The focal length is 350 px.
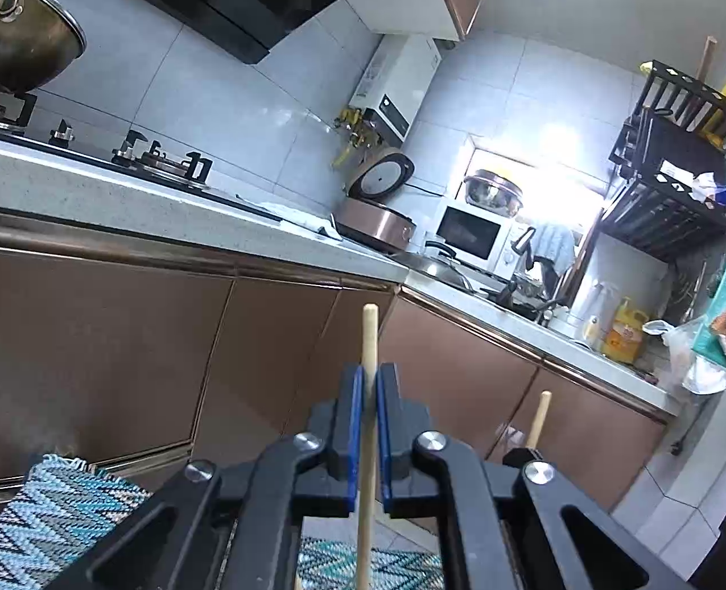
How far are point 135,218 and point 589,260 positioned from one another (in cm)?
148.1

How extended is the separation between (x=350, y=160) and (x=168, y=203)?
4.050 feet

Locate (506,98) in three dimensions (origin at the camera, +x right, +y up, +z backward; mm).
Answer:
(692, 945, -1389)

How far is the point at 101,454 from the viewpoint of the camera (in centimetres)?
34.4

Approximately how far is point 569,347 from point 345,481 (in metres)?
0.889

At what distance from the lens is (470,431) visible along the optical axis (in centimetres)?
88.4

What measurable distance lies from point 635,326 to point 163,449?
4.918 feet

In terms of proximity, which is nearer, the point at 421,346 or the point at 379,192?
the point at 421,346

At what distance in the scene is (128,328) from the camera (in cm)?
33.5

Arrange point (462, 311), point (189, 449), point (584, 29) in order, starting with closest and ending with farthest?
point (189, 449)
point (462, 311)
point (584, 29)

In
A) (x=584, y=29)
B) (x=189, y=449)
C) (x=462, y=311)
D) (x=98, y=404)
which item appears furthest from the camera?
(x=584, y=29)

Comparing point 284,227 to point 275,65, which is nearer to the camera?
point 284,227

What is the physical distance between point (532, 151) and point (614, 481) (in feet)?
4.442

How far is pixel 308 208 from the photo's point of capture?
1.380 meters

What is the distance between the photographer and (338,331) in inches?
31.43

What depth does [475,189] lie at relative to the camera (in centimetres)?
142.9

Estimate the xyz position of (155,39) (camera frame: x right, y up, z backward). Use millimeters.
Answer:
(-521, 621, -572)

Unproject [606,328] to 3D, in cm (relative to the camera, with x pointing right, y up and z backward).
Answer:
(96.2, -14.3, -113.6)

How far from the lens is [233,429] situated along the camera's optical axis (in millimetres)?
602

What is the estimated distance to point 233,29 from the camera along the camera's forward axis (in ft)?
2.196

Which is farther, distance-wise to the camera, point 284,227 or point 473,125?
point 473,125

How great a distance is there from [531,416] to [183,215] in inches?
35.37

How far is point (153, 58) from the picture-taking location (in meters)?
0.602
